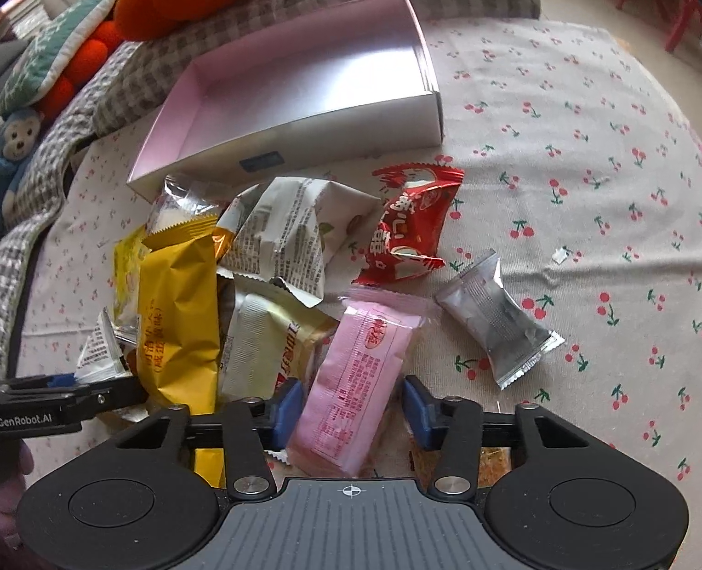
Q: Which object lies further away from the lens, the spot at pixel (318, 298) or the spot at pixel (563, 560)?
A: spot at pixel (318, 298)
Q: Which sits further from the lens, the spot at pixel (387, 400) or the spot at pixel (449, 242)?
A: spot at pixel (449, 242)
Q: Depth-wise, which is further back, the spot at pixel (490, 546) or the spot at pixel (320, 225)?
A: spot at pixel (320, 225)
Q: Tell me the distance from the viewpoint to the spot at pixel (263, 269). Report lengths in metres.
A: 0.180
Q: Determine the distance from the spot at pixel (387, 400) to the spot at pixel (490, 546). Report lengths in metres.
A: 0.104
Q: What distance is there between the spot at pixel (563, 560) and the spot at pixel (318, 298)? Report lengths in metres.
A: 0.144
